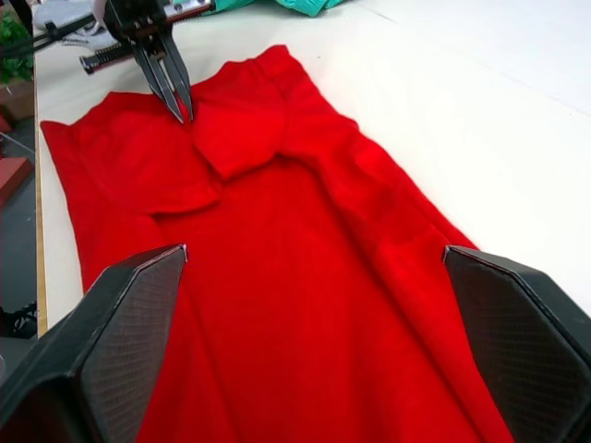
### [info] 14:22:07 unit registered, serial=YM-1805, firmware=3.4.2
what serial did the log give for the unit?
YM-1805

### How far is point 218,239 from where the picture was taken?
0.215 m.

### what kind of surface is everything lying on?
it's a smooth white tabletop.

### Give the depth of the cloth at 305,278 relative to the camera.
0.192 m.

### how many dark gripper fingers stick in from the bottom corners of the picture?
there are two, one on each side.

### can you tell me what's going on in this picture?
a bright red piece of fabric is spread out on a white table, with another gripper at its far end and two dark gripper fingers in the foreground.

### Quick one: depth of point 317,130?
0.272 m.

